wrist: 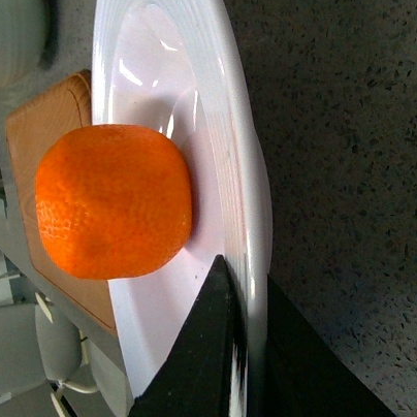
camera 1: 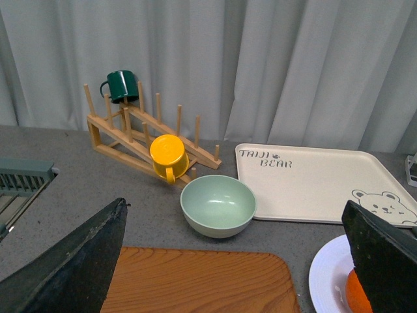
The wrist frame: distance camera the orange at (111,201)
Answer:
Around 14.9 cm
